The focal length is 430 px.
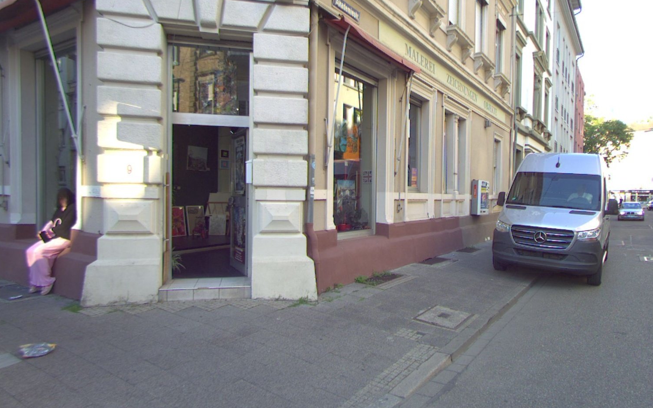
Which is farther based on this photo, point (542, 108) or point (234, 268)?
point (542, 108)

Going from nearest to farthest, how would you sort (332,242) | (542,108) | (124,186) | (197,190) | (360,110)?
1. (124,186)
2. (332,242)
3. (360,110)
4. (197,190)
5. (542,108)

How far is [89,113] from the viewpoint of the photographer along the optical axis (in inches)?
237

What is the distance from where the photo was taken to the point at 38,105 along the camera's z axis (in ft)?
24.7

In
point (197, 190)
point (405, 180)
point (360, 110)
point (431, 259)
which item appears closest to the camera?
point (360, 110)

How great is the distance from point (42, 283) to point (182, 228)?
5.03 m

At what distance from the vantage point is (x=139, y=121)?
567 centimetres

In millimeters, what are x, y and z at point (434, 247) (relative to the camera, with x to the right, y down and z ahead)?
(2522, 980, 9902)

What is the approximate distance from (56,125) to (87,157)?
240 centimetres

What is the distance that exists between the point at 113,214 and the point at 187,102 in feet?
8.61

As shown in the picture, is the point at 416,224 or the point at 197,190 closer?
the point at 416,224

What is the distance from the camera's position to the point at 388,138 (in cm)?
837

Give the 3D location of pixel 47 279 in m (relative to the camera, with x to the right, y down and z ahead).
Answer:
(-3.79, 1.00, 6.19)

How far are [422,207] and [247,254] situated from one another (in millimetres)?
5018

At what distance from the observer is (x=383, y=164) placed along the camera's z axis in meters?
8.43

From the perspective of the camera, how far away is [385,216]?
332 inches

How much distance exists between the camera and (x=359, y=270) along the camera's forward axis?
7.15 meters

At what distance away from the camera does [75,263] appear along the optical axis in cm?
603

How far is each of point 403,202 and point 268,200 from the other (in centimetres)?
377

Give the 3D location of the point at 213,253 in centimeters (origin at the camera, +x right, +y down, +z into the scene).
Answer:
(-214, 91, 845)

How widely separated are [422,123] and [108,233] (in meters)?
7.10

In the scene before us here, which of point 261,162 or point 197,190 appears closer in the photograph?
point 261,162

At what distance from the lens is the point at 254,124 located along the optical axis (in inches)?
238
